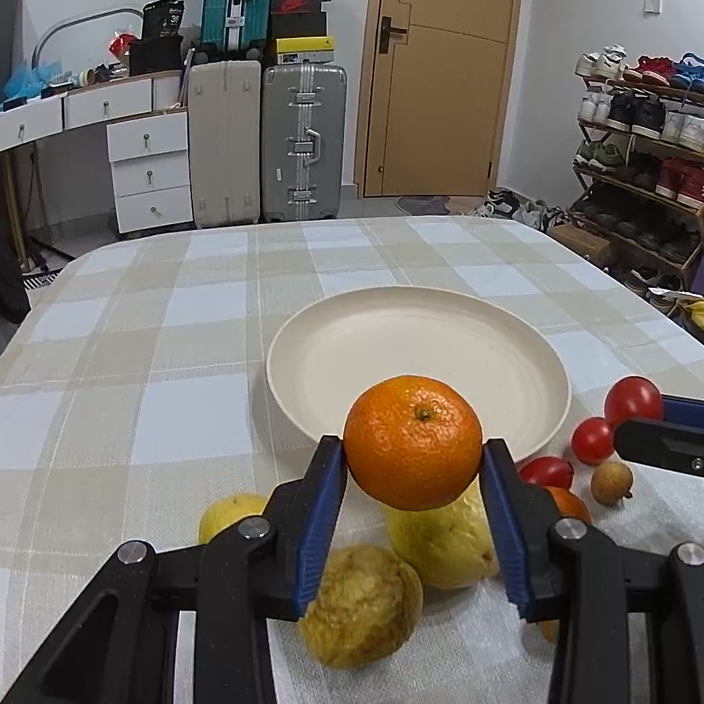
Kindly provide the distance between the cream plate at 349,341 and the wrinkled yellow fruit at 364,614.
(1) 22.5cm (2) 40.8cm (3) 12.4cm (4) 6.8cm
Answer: (1) 22.5cm
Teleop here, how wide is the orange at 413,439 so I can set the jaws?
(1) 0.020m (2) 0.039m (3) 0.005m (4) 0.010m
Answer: (2) 0.039m
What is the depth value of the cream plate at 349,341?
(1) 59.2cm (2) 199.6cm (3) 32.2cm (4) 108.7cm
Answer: (3) 32.2cm
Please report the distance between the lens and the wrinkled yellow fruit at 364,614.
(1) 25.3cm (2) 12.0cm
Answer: (2) 12.0cm
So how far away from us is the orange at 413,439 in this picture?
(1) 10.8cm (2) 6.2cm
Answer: (1) 10.8cm
